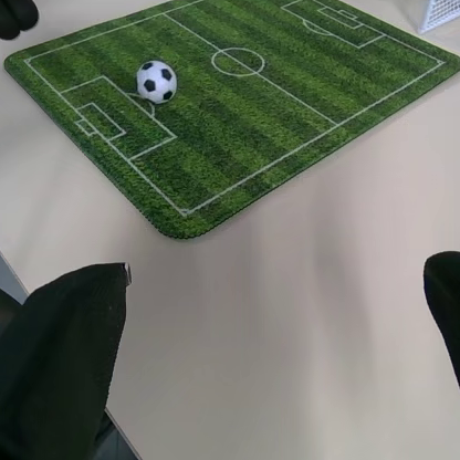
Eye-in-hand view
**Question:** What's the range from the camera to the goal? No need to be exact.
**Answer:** Approx. 33 centimetres.

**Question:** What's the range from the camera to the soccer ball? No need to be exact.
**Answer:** Approx. 25 centimetres.

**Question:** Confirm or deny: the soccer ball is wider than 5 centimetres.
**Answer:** Nope.

